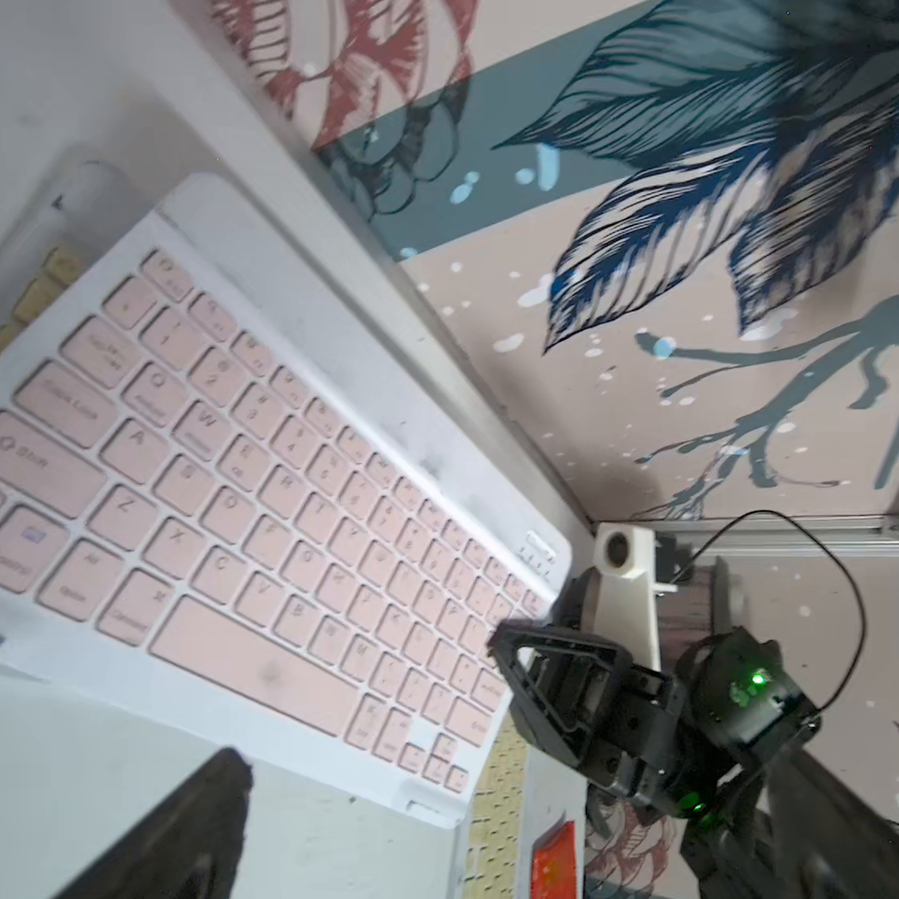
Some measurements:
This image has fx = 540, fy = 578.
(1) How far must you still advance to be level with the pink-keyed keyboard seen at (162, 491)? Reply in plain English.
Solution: For the fingertips to be even with the pink-keyed keyboard, the arm must advance 9.1 centimetres.
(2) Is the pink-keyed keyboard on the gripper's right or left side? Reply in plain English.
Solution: To line up with the pink-keyed keyboard, the gripper must shift left.
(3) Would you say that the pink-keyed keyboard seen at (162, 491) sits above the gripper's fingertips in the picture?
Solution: Yes.
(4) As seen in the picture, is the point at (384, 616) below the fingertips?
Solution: No.
